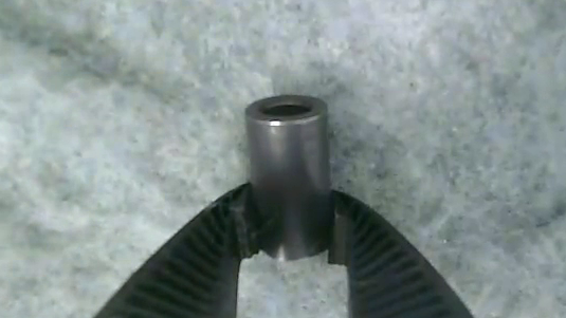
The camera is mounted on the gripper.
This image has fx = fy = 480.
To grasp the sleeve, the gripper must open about 1.8 centimeters.
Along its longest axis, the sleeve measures 3.8 centimeters.
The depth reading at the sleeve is 10.3 centimeters.
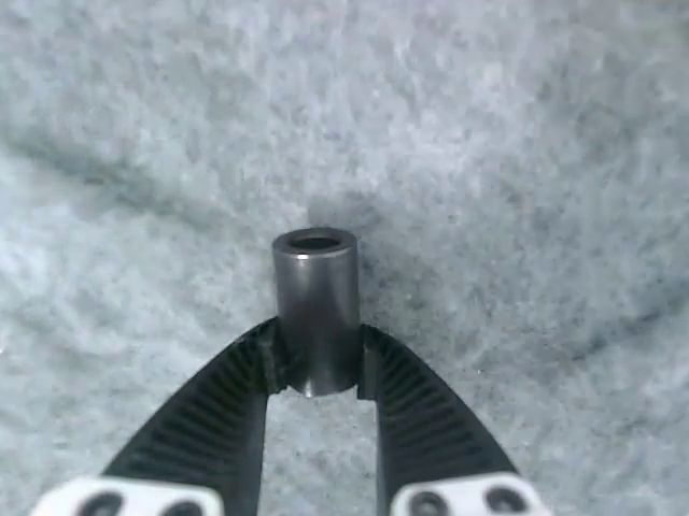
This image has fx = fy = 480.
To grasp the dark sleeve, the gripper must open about 1.8 centimeters.
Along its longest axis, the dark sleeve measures 3.8 centimeters.
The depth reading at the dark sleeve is 10.1 centimeters.
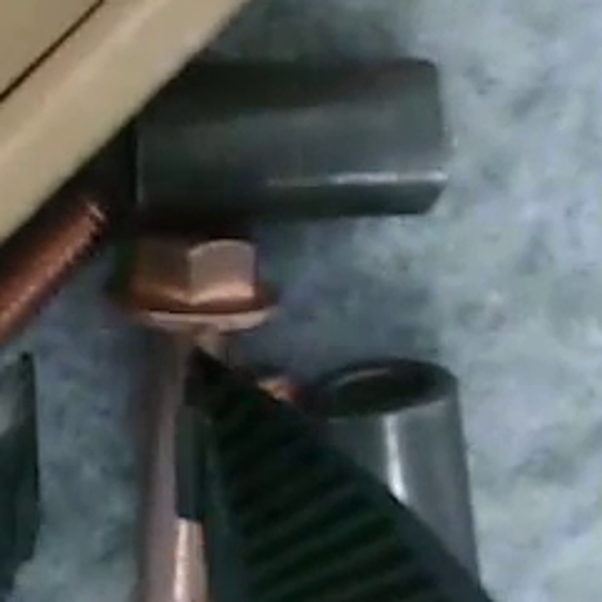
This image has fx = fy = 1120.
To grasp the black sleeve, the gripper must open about 1.8 centimeters.
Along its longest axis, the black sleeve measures 3.6 centimeters.
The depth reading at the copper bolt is 14.0 centimeters.
